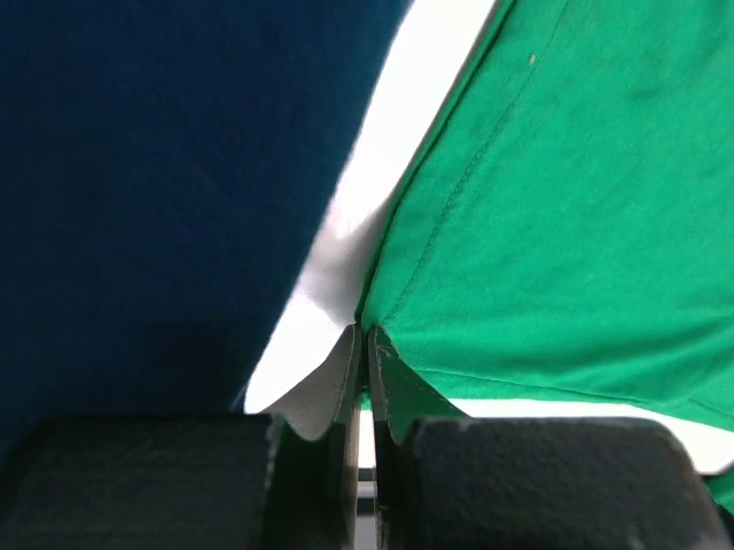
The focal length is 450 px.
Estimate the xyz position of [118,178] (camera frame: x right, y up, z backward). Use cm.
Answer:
(-5.9, 2.7, -10.9)

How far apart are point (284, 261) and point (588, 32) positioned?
0.109m

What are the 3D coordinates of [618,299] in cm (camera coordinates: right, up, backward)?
(10.9, -0.5, -18.7)

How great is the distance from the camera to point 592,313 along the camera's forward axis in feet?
0.611

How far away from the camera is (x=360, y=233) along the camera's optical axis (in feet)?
0.463

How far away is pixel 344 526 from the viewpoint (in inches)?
2.84

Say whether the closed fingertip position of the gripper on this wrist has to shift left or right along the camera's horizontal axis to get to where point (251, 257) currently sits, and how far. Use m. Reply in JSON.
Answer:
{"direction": "left", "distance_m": 0.031}

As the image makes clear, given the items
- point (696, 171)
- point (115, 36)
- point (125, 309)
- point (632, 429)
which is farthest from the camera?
point (696, 171)

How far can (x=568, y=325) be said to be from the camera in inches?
7.32

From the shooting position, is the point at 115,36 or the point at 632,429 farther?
the point at 115,36

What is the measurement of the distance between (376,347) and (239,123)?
2.57 inches

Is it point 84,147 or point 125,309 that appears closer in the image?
point 84,147

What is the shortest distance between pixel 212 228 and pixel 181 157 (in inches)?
0.82

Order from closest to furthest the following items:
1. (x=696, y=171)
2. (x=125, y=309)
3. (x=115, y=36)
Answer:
(x=115, y=36)
(x=125, y=309)
(x=696, y=171)

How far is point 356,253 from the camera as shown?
0.476 feet

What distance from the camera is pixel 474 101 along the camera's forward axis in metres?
0.125

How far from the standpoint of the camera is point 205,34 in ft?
0.311

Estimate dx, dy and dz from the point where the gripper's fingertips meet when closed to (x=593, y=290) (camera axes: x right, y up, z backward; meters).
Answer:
(0.096, 0.016, -0.030)

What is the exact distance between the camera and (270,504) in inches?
1.24

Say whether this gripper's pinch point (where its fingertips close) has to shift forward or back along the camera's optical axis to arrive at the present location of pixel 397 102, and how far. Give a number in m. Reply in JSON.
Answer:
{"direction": "back", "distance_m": 0.031}

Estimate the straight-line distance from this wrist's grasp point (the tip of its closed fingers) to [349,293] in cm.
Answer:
1.5

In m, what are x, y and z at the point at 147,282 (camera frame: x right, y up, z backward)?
(-0.060, 0.001, -0.126)

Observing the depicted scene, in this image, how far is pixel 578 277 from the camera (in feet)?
0.570

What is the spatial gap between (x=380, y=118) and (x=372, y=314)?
65mm

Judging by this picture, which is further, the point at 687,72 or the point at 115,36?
the point at 687,72
